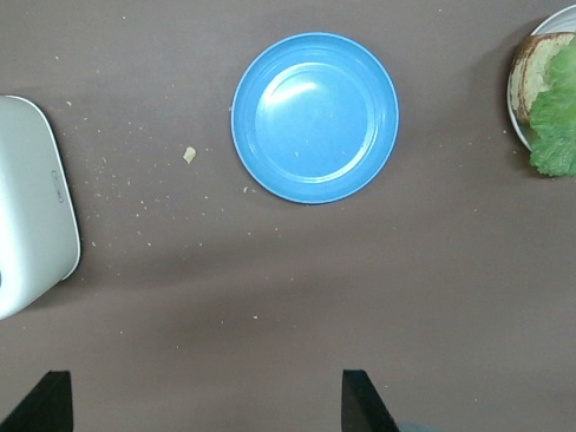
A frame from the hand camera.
Input: Before I do anything, I need to know how wide the blue plate at [316, 106] is. A rough figure will do. Answer in a sentence.
Output: It measures about 20 cm.
